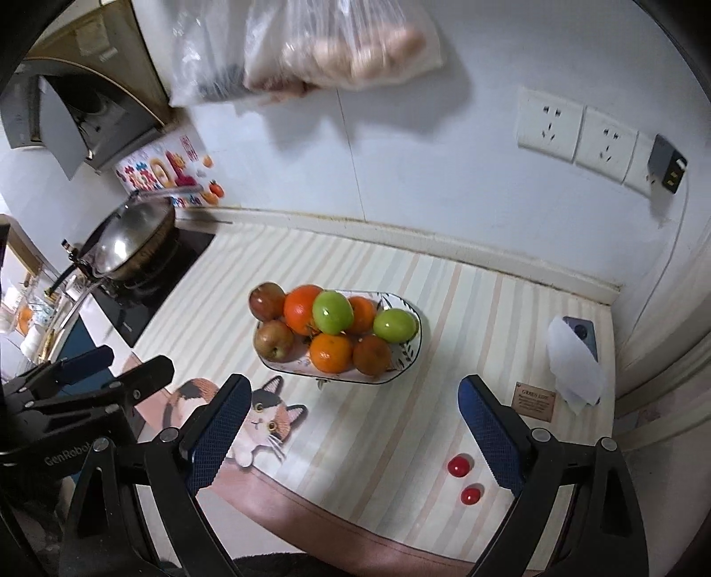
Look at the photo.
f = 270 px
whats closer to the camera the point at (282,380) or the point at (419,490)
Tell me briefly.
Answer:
the point at (419,490)
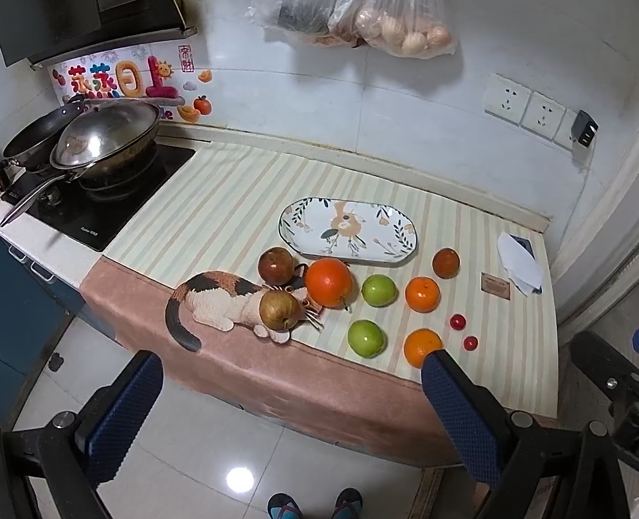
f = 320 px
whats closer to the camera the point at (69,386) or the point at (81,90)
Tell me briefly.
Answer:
the point at (81,90)
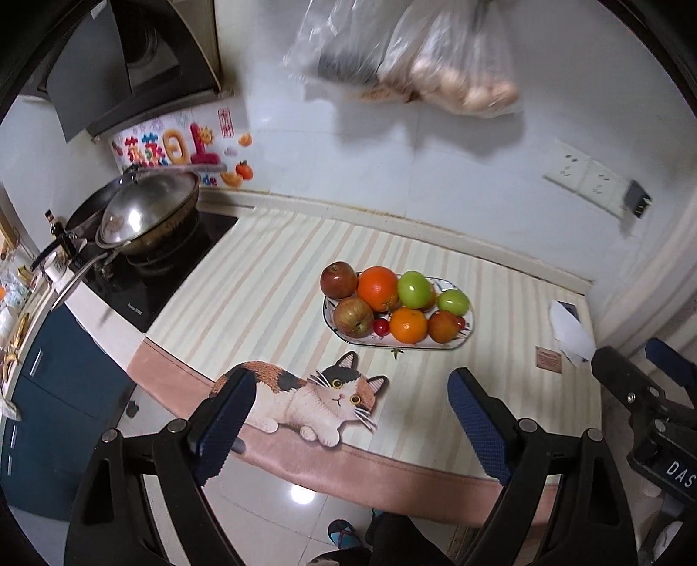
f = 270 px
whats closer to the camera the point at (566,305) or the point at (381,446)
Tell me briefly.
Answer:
the point at (381,446)
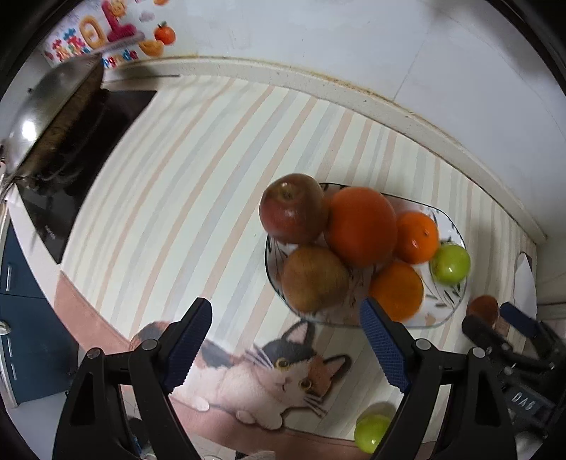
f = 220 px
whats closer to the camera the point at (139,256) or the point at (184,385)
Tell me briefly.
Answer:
the point at (184,385)
